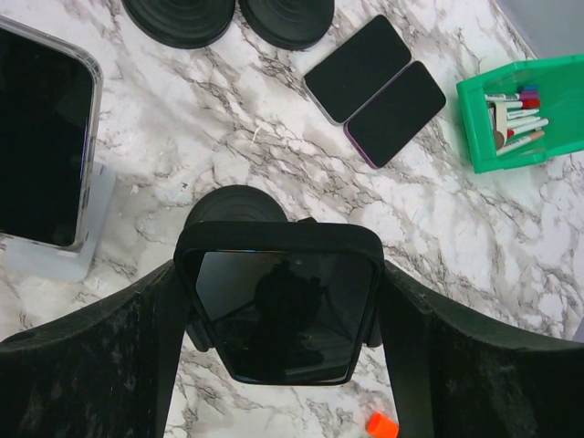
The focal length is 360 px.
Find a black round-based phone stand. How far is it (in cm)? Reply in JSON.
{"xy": [232, 205], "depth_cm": 36.1}
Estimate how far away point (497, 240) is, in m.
0.506
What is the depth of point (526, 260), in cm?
52.7
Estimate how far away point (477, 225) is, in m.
0.494
